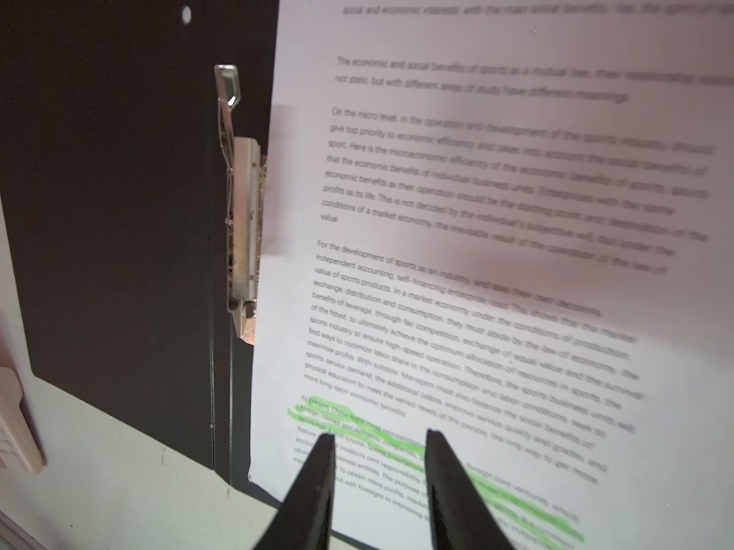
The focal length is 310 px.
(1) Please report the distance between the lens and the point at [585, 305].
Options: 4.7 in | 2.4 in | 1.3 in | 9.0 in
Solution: 4.7 in
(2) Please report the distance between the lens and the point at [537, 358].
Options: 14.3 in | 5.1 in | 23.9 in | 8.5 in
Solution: 5.1 in
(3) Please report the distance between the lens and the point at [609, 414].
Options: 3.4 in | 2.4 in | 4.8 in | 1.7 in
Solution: 4.8 in
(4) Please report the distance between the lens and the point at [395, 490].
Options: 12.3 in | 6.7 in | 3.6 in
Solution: 6.7 in
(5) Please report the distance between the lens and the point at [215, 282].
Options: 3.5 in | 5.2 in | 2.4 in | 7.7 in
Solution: 7.7 in
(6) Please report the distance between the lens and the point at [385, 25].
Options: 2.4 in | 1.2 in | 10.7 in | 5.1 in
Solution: 5.1 in
